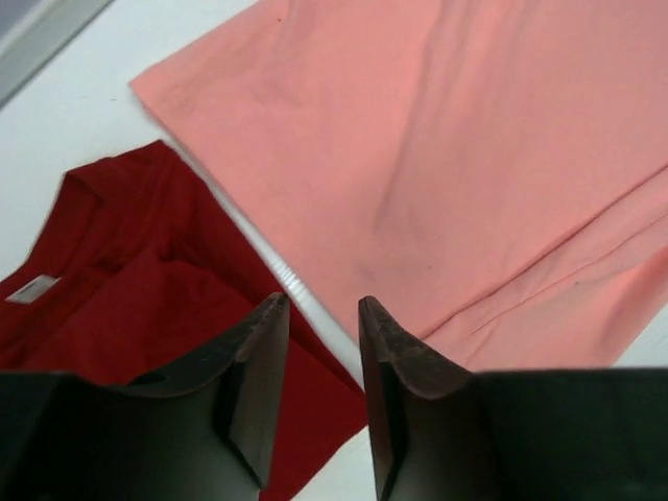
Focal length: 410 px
<question>If this photo were printed mirror-reversed across a two-page spread, which page would the small white label located at (40, 284) be on, right or left?</question>
<answer>right</answer>
<question>If you stood behind the camera looking the way it points, which hand would be on the side of the pink cloth located at (453, 161): left or right?</question>
<answer>right</answer>
